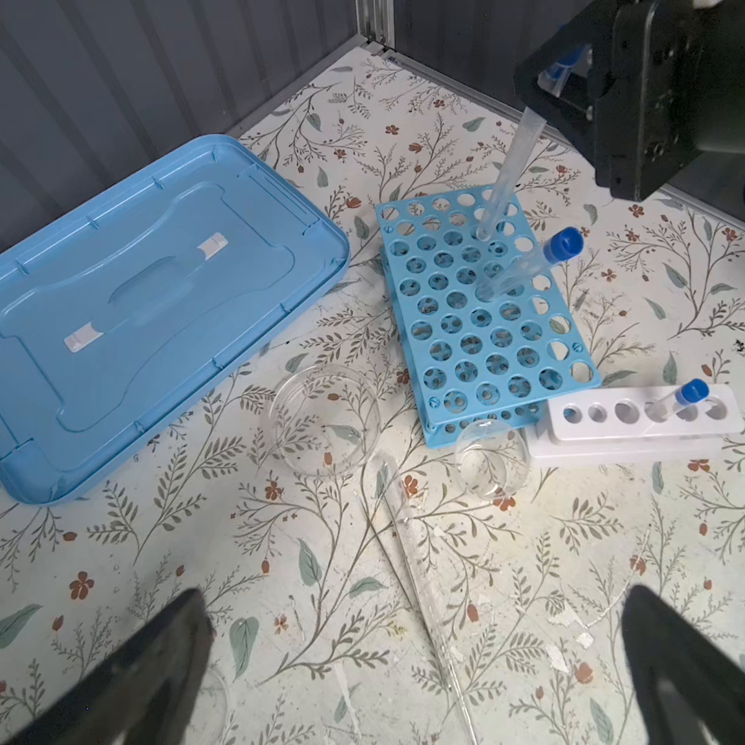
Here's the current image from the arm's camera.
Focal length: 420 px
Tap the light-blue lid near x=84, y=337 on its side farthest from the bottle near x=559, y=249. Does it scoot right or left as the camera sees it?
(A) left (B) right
B

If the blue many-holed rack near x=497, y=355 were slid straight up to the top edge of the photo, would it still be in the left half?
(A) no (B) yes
A

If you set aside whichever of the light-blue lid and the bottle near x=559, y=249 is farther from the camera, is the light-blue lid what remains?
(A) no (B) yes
A

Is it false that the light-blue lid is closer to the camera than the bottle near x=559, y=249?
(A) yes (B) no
A

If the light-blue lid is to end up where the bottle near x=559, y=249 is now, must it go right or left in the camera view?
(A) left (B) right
B

